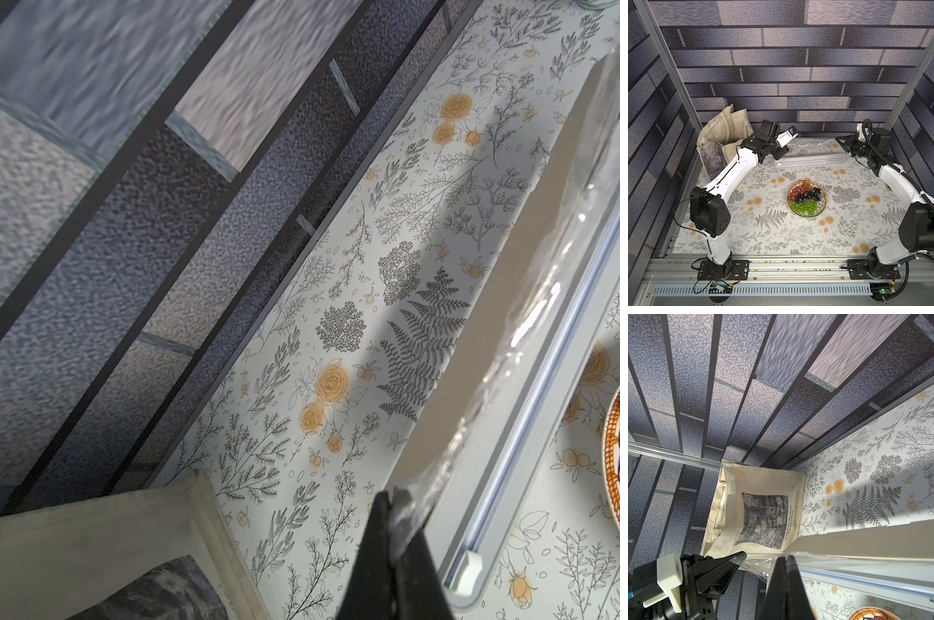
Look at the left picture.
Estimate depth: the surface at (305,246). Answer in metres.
0.503 m

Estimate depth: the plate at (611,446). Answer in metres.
0.214 m

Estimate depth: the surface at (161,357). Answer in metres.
0.439 m

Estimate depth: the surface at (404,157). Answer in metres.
0.433 m

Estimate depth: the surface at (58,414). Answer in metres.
0.396 m

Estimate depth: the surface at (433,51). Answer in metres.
0.487 m

